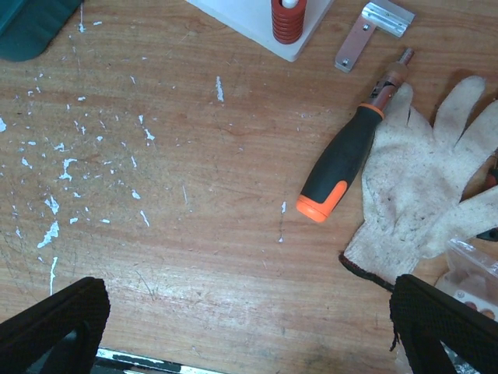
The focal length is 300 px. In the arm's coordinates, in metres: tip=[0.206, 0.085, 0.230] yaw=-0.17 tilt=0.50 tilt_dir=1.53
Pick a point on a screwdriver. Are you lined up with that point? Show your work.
Screwdriver: pixel (334, 171)
Where the gripper would land: (266, 223)
Offset right in the image ≈ 0.062 m
Offset up in the image ≈ 0.050 m
Image right, in the arm's axes = (cos(yaw), sin(yaw)) = (cos(-0.17), sin(-0.17)) = (0.986, -0.169)
Image up, in the arm's axes = (-sin(yaw), cos(yaw)) = (0.169, 0.986)
Move = offset right * image right + offset up * image up = 0.062 * (0.986, -0.169) + 0.050 * (0.169, 0.986) = (0.070, 0.039) m
Goal = tip + move = (0.206, 0.085) + (0.070, 0.039) = (0.276, 0.124) m
Length of the move = sqrt(0.070^2 + 0.039^2) = 0.080 m
Lined up (within 0.02 m)? 0.080 >= 0.02, so no
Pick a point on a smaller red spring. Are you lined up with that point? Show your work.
Smaller red spring: pixel (288, 21)
Where the gripper would land: (266, 223)
Offset right in the image ≈ 0.021 m
Offset up in the image ≈ 0.177 m
Image right, in the arm's axes = (cos(yaw), sin(yaw)) = (cos(-0.17), sin(-0.17)) = (0.986, -0.169)
Image up, in the arm's axes = (-sin(yaw), cos(yaw)) = (0.169, 0.986)
Move = offset right * image right + offset up * image up = 0.021 * (0.986, -0.169) + 0.177 * (0.169, 0.986) = (0.051, 0.171) m
Goal = tip + move = (0.206, 0.085) + (0.051, 0.171) = (0.257, 0.256) m
Length of the move = sqrt(0.051^2 + 0.171^2) = 0.178 m
Lined up (within 0.02 m)? 0.178 >= 0.02, so no
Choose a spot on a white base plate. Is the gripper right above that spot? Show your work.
White base plate: pixel (250, 15)
Where the gripper would land: (266, 223)
Offset right in the image ≈ -0.014 m
Offset up in the image ≈ 0.209 m
Image right, in the arm's axes = (cos(yaw), sin(yaw)) = (cos(-0.17), sin(-0.17)) = (0.986, -0.169)
Image up, in the arm's axes = (-sin(yaw), cos(yaw)) = (0.169, 0.986)
Move = offset right * image right + offset up * image up = -0.014 * (0.986, -0.169) + 0.209 * (0.169, 0.986) = (0.022, 0.208) m
Goal = tip + move = (0.206, 0.085) + (0.022, 0.208) = (0.228, 0.293) m
Length of the move = sqrt(0.022^2 + 0.208^2) = 0.209 m
Lined up (within 0.02 m)? 0.209 >= 0.02, so no
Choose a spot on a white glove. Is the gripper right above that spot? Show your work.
White glove: pixel (419, 171)
Where the gripper would land: (266, 223)
Offset right in the image ≈ 0.147 m
Offset up in the image ≈ 0.052 m
Image right, in the arm's axes = (cos(yaw), sin(yaw)) = (cos(-0.17), sin(-0.17)) = (0.986, -0.169)
Image up, in the arm's axes = (-sin(yaw), cos(yaw)) = (0.169, 0.986)
Move = offset right * image right + offset up * image up = 0.147 * (0.986, -0.169) + 0.052 * (0.169, 0.986) = (0.154, 0.026) m
Goal = tip + move = (0.206, 0.085) + (0.154, 0.026) = (0.360, 0.111) m
Length of the move = sqrt(0.154^2 + 0.026^2) = 0.156 m
Lined up (within 0.02 m)? 0.156 >= 0.02, so no
